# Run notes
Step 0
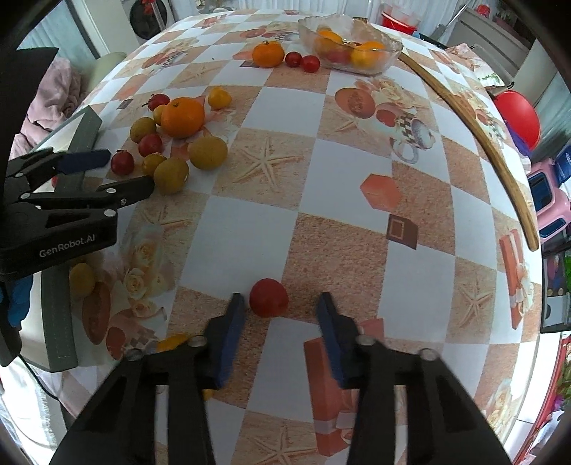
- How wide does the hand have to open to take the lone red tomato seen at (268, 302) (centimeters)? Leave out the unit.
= 2.1
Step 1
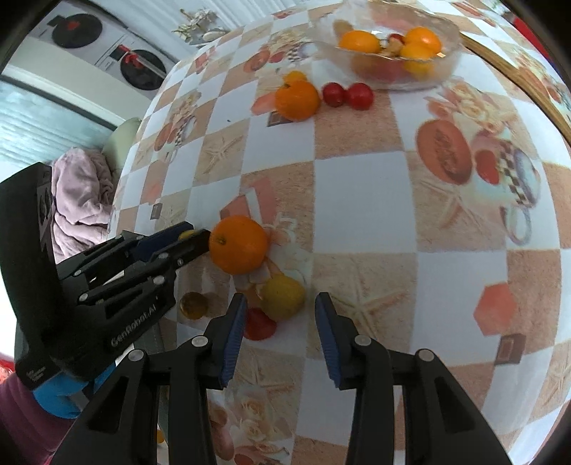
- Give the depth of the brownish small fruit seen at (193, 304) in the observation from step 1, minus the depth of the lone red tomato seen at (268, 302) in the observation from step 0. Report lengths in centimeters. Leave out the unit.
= 4.4
